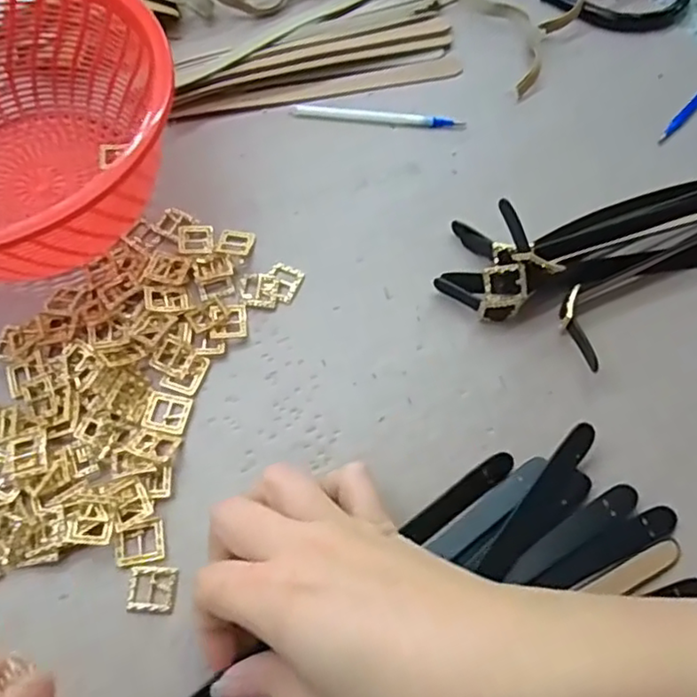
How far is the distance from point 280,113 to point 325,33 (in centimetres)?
7.4

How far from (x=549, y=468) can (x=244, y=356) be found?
0.530ft

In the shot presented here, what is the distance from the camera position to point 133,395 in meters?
0.316

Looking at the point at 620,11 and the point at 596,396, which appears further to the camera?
the point at 620,11

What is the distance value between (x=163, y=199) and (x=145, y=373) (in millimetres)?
110

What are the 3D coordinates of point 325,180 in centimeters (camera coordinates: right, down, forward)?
(-1.4, -10.0, 37.7)

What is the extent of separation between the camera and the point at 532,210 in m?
0.368

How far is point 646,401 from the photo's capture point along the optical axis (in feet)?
1.041

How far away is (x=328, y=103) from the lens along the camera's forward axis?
39.7 cm

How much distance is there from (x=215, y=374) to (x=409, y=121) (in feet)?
0.659

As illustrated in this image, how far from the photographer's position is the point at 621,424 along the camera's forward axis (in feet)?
1.033

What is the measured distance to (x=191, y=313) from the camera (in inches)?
13.19

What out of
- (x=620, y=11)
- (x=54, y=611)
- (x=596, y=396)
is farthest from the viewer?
(x=620, y=11)

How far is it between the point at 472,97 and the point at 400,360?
0.621 ft

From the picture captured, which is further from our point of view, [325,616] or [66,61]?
[66,61]

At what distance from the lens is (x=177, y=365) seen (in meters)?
0.323

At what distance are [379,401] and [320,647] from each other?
5.19 inches

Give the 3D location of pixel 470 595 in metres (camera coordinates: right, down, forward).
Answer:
(0.044, 0.090, 0.229)

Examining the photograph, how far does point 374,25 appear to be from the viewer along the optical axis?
42.5 cm

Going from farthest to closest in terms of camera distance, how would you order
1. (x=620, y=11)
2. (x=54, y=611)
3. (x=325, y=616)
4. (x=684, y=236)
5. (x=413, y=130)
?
(x=620, y=11)
(x=413, y=130)
(x=684, y=236)
(x=54, y=611)
(x=325, y=616)

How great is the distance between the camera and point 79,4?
353 millimetres

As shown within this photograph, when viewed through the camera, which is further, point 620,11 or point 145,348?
point 620,11

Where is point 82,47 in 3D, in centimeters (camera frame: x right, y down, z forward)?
(-15.6, -17.7, 37.2)
